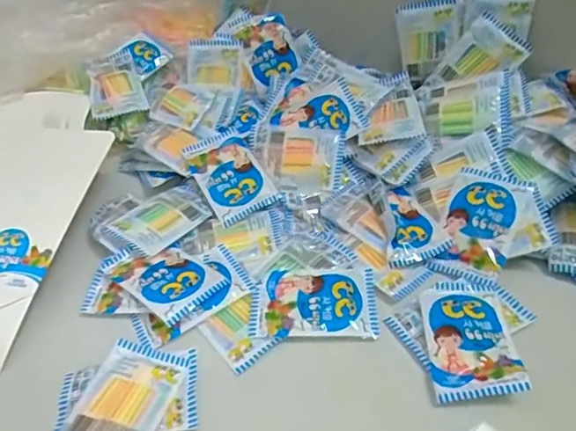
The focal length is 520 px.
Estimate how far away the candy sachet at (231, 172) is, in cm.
54.3
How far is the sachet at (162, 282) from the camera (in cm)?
45.9
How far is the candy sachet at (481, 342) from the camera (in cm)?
40.7
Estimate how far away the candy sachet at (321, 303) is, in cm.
43.7
